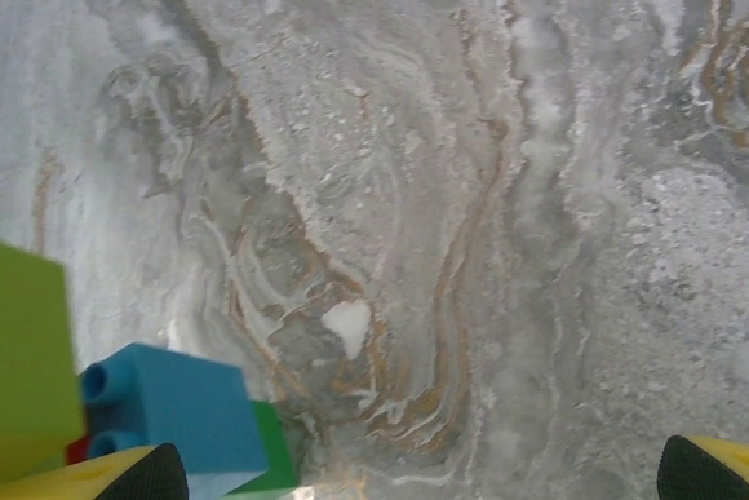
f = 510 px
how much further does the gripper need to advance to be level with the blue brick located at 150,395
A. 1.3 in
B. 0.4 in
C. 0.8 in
A. 1.3 in
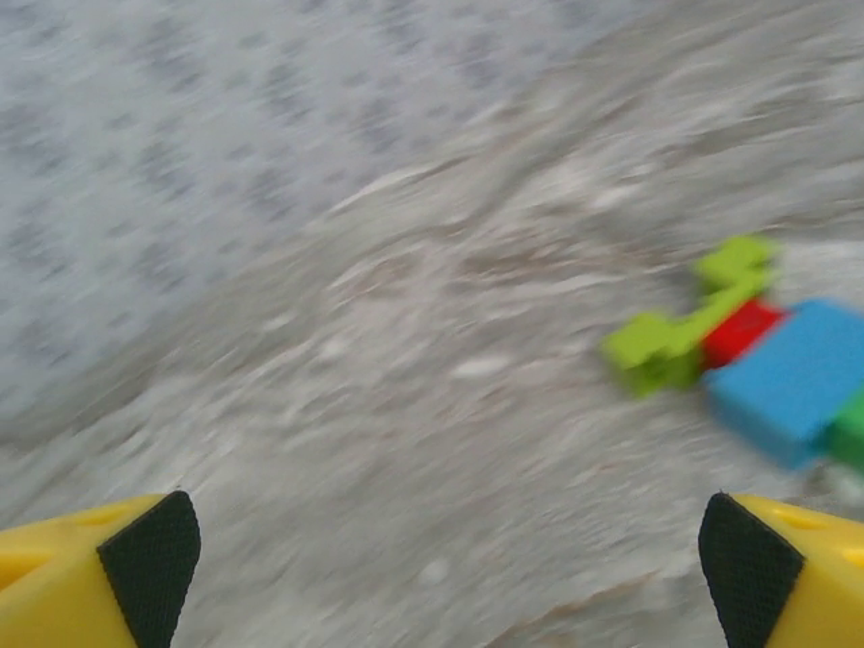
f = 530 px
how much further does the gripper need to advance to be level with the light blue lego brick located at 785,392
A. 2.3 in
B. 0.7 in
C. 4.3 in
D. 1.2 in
C. 4.3 in
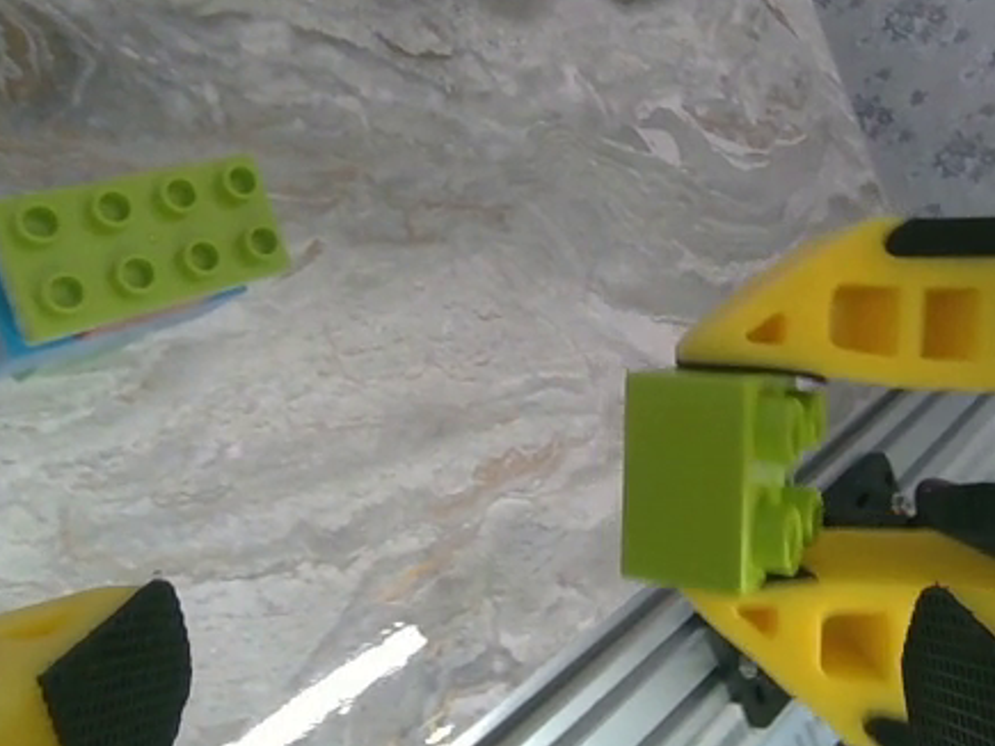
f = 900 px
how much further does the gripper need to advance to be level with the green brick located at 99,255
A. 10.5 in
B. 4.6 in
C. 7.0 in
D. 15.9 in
B. 4.6 in
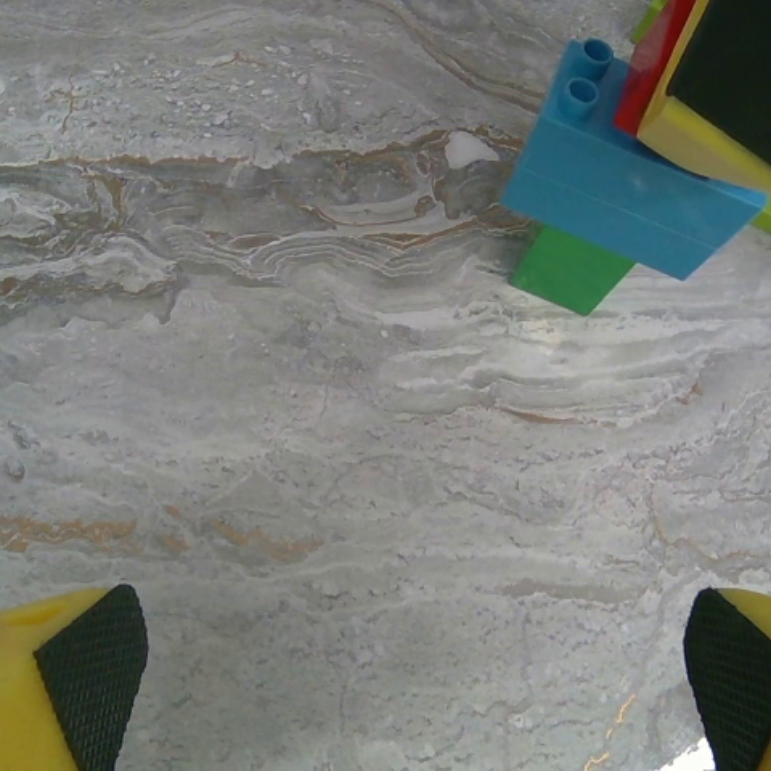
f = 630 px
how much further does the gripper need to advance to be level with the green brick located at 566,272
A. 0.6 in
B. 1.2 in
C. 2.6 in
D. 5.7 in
D. 5.7 in
